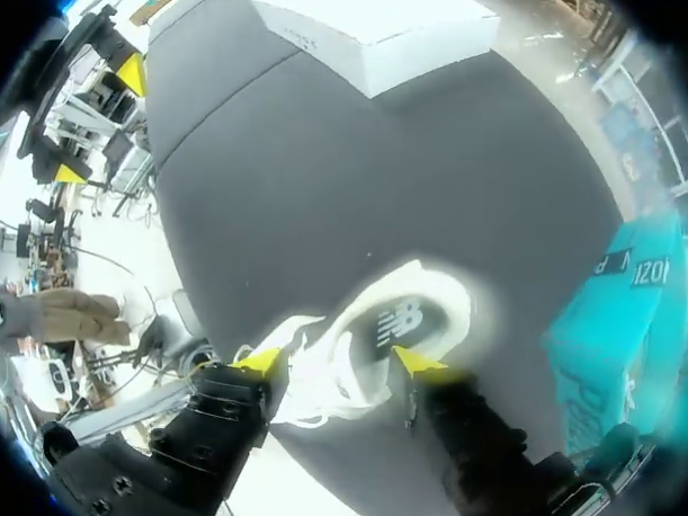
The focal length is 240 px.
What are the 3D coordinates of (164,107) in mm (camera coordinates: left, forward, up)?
(442, 372, 377)

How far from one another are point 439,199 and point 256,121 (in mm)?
292

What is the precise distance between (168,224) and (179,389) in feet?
2.597

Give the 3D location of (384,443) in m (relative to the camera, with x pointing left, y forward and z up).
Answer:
(-0.056, 0.246, -0.250)

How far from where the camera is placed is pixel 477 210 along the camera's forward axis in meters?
0.246

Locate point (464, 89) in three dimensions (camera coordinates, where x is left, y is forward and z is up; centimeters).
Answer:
(-18.0, 25.5, 25.2)

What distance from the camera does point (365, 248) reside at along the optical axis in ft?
0.875

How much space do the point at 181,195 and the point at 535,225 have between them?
53.4 centimetres

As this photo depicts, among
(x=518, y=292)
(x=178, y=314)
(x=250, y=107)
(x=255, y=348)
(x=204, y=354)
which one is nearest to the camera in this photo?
(x=518, y=292)

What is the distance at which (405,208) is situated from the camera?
10.28 inches

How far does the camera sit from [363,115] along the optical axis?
0.278 metres

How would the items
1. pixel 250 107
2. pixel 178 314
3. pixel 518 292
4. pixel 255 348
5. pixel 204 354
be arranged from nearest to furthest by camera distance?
pixel 518 292 → pixel 255 348 → pixel 250 107 → pixel 178 314 → pixel 204 354

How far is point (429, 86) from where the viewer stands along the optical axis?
26.4 centimetres

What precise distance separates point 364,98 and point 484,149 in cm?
17.8

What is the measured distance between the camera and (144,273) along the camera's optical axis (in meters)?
1.286

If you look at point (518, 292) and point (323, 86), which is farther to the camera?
point (323, 86)

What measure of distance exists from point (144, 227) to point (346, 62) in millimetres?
1841

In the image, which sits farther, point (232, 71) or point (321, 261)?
point (232, 71)

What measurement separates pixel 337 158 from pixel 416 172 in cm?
9.8

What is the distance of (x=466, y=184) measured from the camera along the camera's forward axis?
0.250 meters

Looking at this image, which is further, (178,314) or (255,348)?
(178,314)

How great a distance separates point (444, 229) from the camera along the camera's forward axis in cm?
25.2

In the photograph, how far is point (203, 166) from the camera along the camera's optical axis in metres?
0.321
